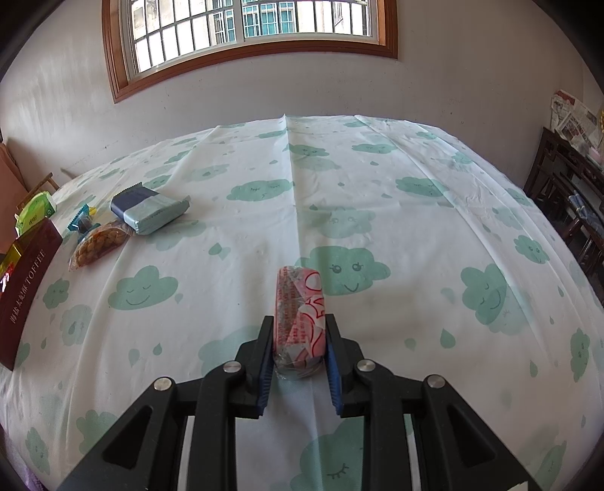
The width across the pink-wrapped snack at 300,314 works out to 0.9 inches.
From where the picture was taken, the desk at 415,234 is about 7.0 inches away.
